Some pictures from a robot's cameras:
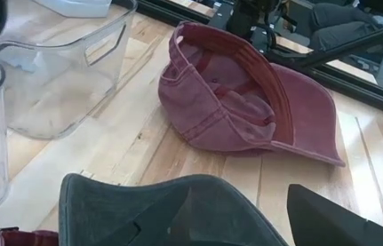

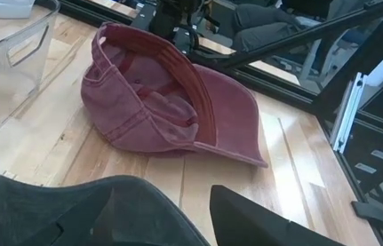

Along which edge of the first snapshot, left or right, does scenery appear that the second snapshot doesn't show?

left

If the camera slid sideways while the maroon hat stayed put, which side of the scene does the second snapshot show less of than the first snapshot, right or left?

left

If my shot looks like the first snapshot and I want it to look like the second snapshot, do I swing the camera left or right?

right

